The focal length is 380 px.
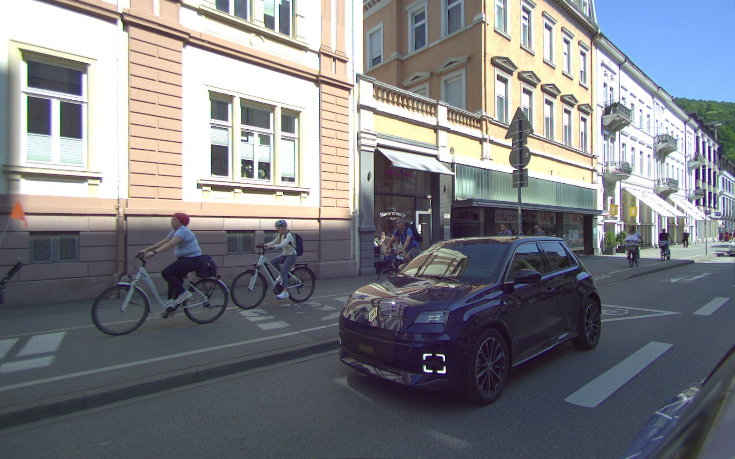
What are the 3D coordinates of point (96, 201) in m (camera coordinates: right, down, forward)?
(-5.55, -0.47, 7.93)

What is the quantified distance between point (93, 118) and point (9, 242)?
278 centimetres

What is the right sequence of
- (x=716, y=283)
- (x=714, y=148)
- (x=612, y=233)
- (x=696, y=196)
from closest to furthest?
(x=716, y=283)
(x=612, y=233)
(x=696, y=196)
(x=714, y=148)

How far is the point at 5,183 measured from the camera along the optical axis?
7086mm

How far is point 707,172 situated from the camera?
51.5 meters

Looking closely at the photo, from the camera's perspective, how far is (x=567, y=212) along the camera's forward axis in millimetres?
22449

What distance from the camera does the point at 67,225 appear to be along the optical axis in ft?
25.0

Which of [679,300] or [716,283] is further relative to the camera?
[716,283]

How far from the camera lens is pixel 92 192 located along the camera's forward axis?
312 inches

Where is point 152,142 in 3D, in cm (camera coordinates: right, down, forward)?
(-473, -180, 855)

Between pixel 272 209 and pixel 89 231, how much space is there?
4161mm

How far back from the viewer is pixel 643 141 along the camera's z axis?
32978 millimetres

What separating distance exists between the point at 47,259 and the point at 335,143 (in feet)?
24.8

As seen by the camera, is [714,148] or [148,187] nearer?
[148,187]

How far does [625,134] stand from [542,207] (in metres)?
17.6

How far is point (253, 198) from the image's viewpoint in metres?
10.2

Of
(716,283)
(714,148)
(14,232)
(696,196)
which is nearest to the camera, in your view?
(14,232)

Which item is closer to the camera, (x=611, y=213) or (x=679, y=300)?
(x=679, y=300)

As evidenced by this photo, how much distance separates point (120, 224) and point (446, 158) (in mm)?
11369

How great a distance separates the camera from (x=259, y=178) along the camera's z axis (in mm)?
10722

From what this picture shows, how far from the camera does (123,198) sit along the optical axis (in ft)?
27.0

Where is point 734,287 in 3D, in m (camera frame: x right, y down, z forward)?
(10.54, 1.69, 10.79)

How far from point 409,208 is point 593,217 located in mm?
15610
